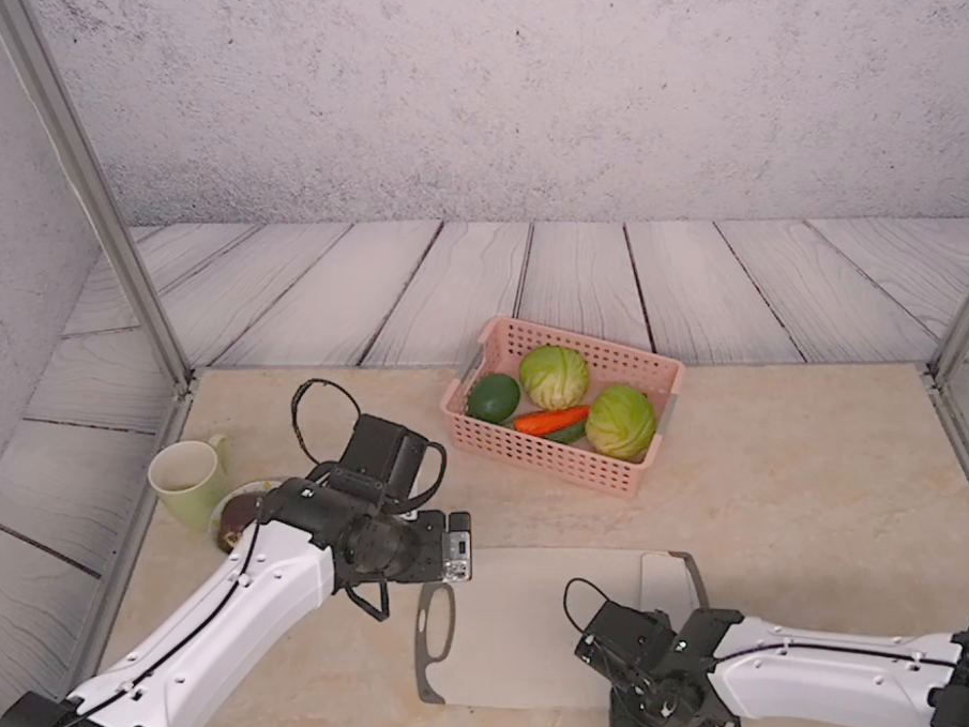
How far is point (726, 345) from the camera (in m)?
1.25
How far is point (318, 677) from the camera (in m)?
0.92
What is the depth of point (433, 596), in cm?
98.8
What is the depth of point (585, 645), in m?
0.72
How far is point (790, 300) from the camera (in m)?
1.18
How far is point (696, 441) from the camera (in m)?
1.17
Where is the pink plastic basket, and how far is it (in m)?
(505, 343), 1.221 m
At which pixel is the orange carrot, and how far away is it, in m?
(538, 425), 1.129 m
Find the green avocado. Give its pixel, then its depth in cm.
(493, 396), 114.4 cm
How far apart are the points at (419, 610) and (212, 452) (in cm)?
32.6
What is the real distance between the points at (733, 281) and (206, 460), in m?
0.75
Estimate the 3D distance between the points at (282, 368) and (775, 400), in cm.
75.4
